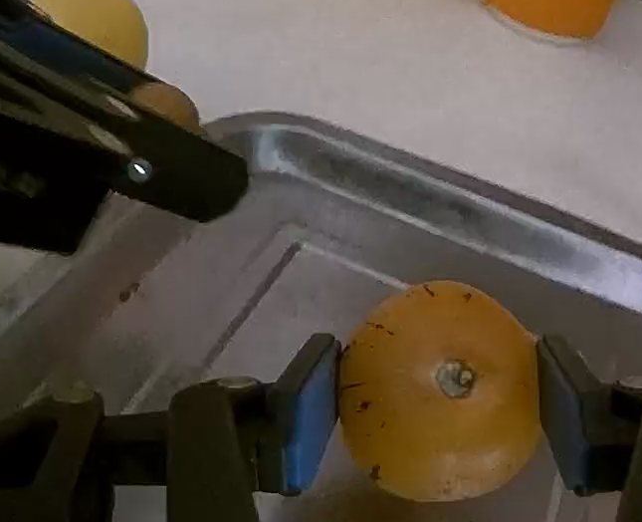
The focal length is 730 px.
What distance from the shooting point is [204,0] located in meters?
0.362

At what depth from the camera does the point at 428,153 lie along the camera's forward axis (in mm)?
303

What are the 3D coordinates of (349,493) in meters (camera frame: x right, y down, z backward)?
(0.006, 0.059, -0.184)

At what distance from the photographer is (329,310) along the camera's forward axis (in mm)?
230

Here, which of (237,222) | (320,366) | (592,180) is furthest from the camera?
(592,180)

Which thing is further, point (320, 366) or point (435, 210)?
point (435, 210)

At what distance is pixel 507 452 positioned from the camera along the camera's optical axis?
13.4 centimetres

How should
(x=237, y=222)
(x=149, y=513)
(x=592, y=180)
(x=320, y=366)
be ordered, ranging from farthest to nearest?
(x=592, y=180)
(x=237, y=222)
(x=149, y=513)
(x=320, y=366)

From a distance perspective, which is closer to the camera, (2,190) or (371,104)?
(2,190)

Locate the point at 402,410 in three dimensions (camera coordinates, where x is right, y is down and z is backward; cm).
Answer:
(1.4, 2.8, -13.5)

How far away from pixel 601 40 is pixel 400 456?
14.69 inches

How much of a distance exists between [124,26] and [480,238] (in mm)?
146

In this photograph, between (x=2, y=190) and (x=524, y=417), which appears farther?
(x=524, y=417)

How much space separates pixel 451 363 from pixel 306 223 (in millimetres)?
129

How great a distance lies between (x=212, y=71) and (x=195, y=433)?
0.254 meters

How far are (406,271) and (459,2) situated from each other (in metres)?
0.241

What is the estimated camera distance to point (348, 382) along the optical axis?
0.142m

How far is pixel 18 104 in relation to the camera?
0.093 meters

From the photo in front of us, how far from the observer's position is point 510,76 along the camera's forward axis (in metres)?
0.367

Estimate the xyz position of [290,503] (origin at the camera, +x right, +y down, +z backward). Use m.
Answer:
(-0.009, 0.060, -0.180)

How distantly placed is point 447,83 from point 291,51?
77mm

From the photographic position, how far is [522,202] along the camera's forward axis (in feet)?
0.859

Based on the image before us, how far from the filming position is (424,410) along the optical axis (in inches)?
5.27
